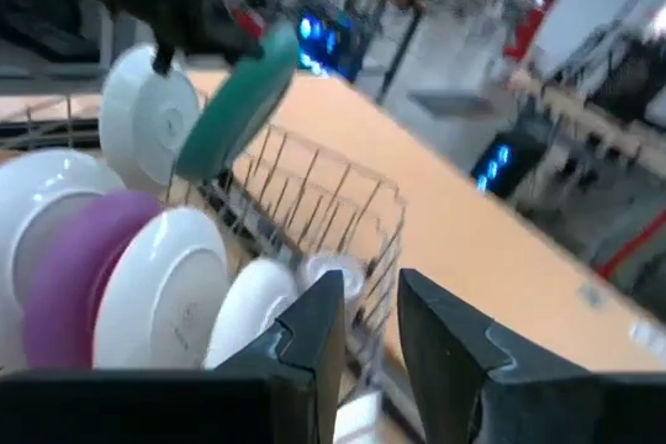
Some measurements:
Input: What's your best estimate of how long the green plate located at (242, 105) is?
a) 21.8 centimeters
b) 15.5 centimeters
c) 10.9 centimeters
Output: a)
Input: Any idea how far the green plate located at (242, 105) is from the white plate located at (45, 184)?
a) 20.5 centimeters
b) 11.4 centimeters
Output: a)
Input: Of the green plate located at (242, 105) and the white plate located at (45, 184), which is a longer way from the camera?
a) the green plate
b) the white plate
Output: a)
